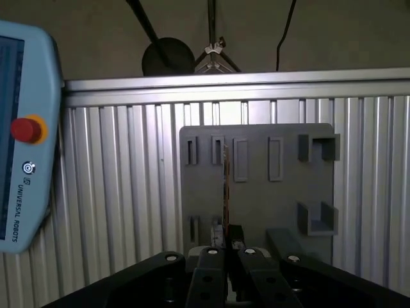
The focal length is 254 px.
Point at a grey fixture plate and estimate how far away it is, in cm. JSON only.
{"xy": [262, 193], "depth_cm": 34.6}
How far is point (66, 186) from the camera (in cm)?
36.3
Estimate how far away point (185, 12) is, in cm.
117.7
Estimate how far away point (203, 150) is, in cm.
34.2
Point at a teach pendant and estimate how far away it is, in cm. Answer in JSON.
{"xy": [26, 161], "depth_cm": 31.9}
